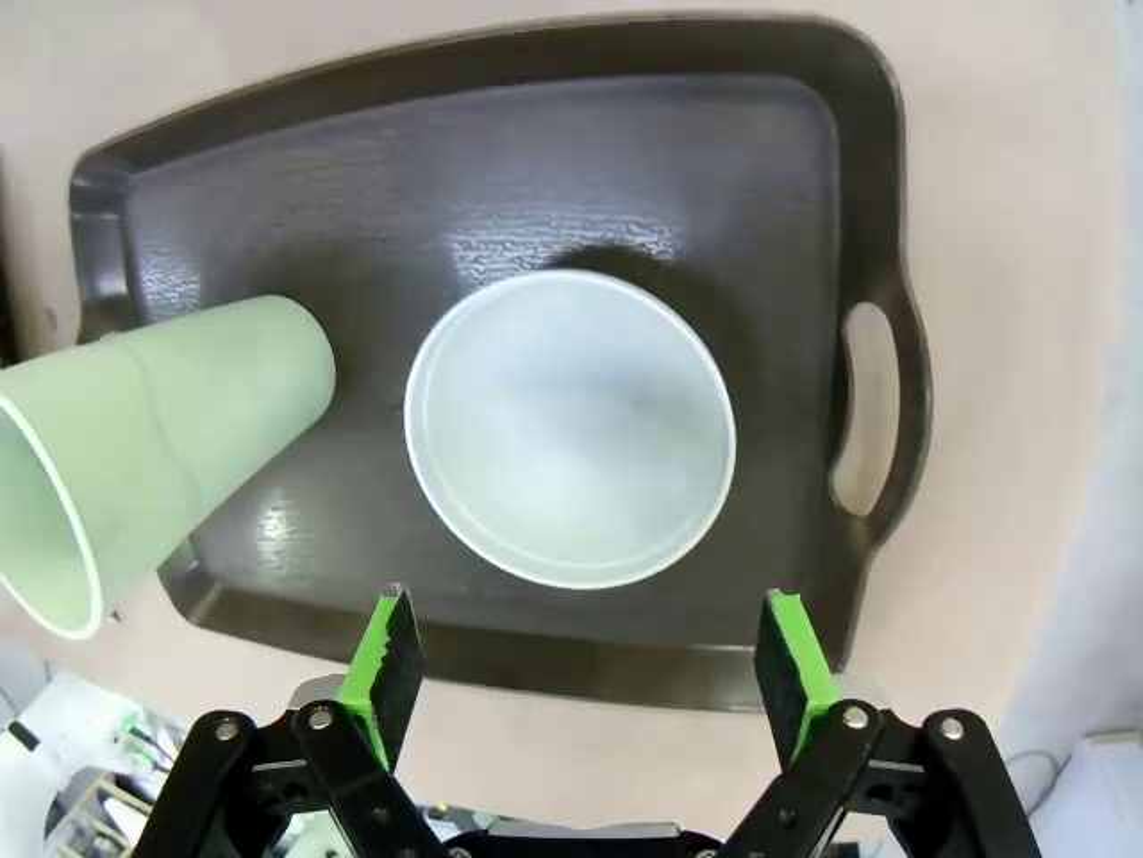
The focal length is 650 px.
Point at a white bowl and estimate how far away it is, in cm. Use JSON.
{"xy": [570, 426], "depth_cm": 26.4}
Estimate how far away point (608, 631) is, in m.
0.31
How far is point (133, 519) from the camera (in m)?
0.15
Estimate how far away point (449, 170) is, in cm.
23.9
